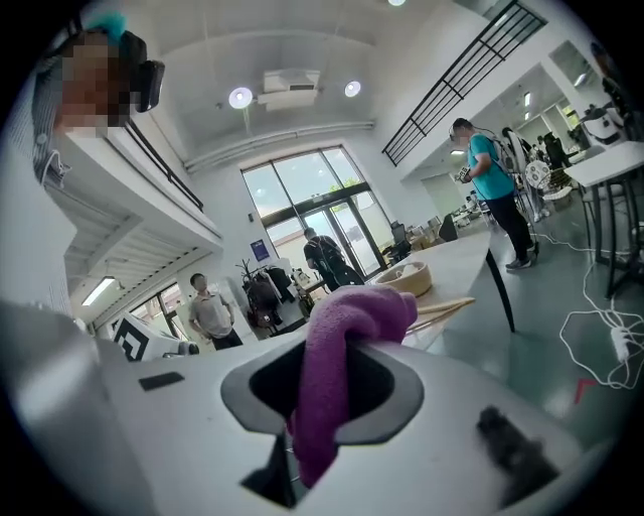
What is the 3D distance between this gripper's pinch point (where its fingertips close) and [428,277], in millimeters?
536

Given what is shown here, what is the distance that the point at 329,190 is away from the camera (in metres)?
4.417

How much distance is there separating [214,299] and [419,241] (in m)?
4.444

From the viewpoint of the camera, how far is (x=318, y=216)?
13.830ft

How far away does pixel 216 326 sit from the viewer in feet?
5.161

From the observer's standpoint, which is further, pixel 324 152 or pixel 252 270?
pixel 324 152

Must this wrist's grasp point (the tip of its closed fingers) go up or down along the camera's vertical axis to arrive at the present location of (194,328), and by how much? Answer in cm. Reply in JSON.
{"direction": "down", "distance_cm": 84.5}

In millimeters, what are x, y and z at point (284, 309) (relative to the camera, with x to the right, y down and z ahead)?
(-904, 1146, 3173)

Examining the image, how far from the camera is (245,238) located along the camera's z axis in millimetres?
3321

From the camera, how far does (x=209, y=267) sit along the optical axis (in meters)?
2.970

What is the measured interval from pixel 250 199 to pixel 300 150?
236.9 centimetres

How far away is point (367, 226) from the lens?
4.515m

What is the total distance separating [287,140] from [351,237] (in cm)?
358.7

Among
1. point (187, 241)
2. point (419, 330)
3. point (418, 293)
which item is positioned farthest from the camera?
point (187, 241)

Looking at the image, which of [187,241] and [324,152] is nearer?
[187,241]

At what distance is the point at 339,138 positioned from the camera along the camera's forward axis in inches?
178.24

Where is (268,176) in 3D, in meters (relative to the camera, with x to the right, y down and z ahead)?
(-1.680, -2.359, 4.000)

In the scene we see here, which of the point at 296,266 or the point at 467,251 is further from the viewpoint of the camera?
the point at 296,266

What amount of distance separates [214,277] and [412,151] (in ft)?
21.242

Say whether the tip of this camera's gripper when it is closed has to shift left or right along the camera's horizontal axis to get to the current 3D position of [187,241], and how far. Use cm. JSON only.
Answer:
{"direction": "left", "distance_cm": 236.1}

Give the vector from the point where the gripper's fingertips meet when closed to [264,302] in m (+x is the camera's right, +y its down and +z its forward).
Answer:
(-1.051, 0.728, 2.355)

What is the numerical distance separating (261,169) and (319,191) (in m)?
1.897

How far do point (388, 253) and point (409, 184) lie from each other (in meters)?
2.940

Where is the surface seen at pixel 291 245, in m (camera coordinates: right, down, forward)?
(-0.883, -0.312, 3.856)

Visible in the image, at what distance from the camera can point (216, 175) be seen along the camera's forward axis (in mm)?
3357

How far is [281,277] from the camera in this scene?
10.240 ft

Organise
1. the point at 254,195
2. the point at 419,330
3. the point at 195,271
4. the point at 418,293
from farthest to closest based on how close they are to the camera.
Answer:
the point at 254,195 > the point at 195,271 > the point at 418,293 > the point at 419,330
